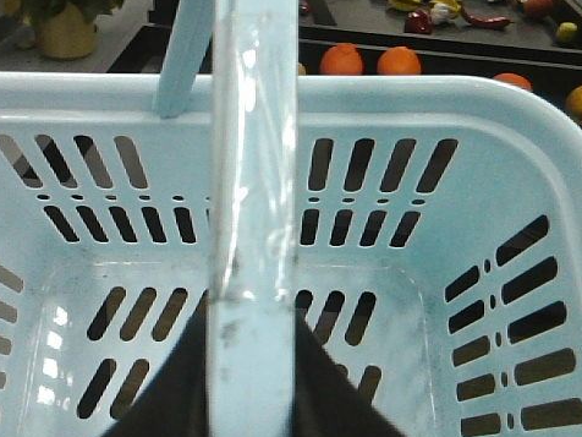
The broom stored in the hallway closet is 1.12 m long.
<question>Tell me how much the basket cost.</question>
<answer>I can't tell the basket's price from the photo.</answer>
<question>Roughly how far is the spot at (349,329) from the dark red fruit seen at (419,22) in the actual scene? Roughly is fine.</question>
<answer>The actual distance between the spot at (349,329) and the dark red fruit seen at (419,22) is close to 1.44m.</answer>
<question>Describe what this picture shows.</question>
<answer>A light blue plastic basket with slotted sides and its handle crossing close to the camera fills most of the view, with orange and red produce on a dark surface behind it.</answer>
<question>Quick one: depth of the dark red fruit seen at (419,22)? Roughly is fine.</question>
<answer>The dark red fruit seen at (419,22) has a depth from the camera of 1.62m.</answer>
<question>Check whether the spot at (581,112) lies at a greater depth than the spot at (294,80). True or false?</question>
<answer>true</answer>
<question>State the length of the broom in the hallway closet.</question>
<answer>1.12 m</answer>
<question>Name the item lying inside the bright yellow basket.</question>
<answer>The basket is light blue rather than yellow, and it looks empty.</answer>
